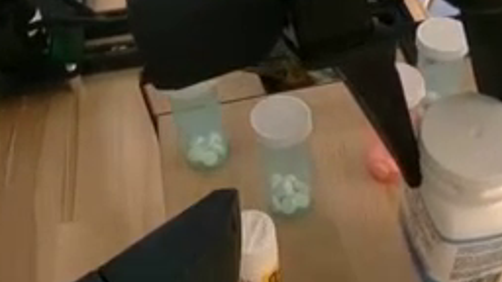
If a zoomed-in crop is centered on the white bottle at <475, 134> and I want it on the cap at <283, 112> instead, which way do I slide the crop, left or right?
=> Left
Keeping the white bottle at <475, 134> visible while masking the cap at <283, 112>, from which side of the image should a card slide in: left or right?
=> Left
